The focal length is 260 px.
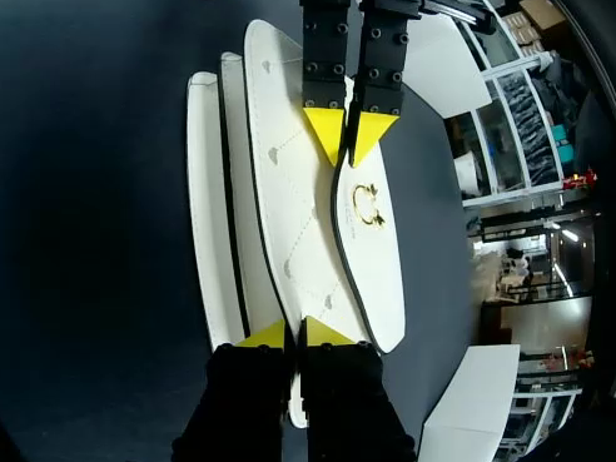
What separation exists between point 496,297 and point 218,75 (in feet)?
15.464

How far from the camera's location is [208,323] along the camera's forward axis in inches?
5.08

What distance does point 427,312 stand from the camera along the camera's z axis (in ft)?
1.104

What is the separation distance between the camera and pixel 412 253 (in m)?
0.313

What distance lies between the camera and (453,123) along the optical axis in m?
2.550

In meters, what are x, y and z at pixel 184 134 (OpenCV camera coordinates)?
(-0.070, -0.055, 0.132)

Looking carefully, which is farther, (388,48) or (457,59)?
(457,59)

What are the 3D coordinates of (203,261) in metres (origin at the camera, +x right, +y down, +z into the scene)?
(-0.055, 0.016, 0.132)

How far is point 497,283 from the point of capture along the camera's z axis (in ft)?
11.330

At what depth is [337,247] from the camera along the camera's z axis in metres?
0.142

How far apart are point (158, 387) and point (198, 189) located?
110 millimetres

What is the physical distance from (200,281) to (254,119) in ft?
0.281

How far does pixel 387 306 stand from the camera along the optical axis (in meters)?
0.168

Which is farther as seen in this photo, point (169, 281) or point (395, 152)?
point (395, 152)

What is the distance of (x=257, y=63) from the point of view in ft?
0.370

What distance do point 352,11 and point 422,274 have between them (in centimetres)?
43.1

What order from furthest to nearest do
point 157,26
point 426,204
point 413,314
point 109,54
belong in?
point 426,204 > point 413,314 > point 157,26 > point 109,54

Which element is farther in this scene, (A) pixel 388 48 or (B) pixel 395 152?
(B) pixel 395 152

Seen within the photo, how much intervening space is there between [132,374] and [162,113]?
0.465ft

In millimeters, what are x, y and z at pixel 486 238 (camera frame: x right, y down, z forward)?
(1611, 86, 1997)

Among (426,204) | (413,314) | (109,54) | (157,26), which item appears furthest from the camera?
(426,204)

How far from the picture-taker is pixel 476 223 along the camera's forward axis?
2.137m

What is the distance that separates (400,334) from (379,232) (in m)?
0.079
